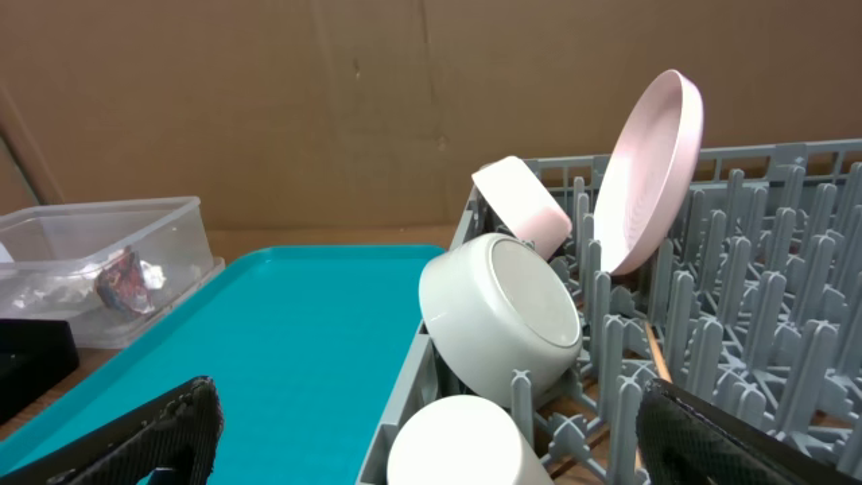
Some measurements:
As for the cup at <494, 298> and the pink bowl at <525, 206>, the farther away is the pink bowl.
The maximum extent of the pink bowl at <525, 206> is roughly 4.1 inches.
Measured in 3D, the distance from the pink bowl at <525, 206> to the cup at <494, 298> is 6.8 inches.
